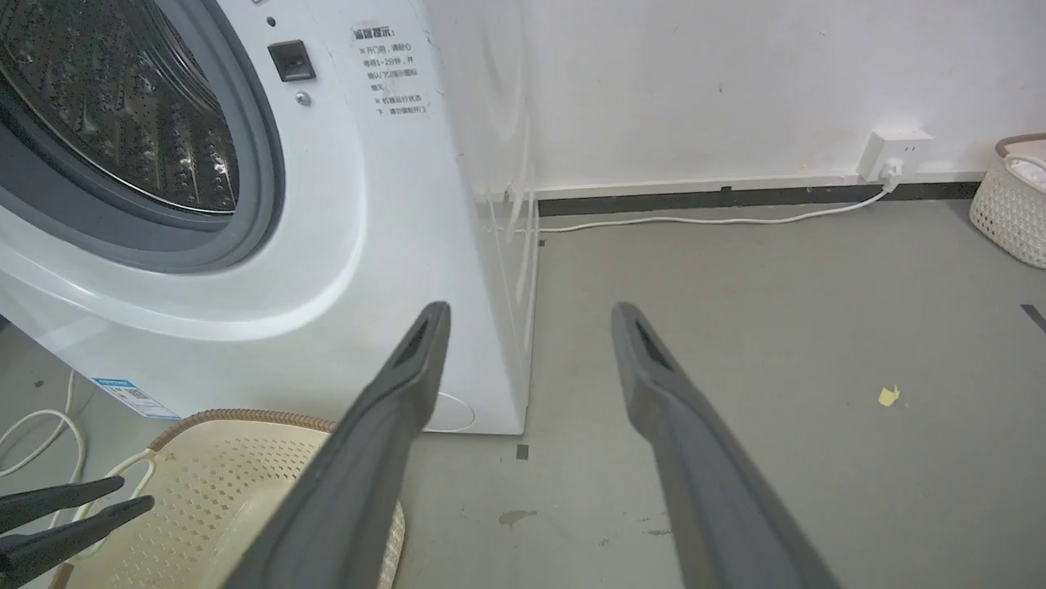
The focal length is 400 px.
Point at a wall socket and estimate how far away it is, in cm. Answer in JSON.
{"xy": [902, 144], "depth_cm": 70.3}
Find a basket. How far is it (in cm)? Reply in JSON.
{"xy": [226, 460], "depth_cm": 49.4}
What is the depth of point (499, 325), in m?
0.371
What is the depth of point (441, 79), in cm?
22.4
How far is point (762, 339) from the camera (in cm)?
61.6
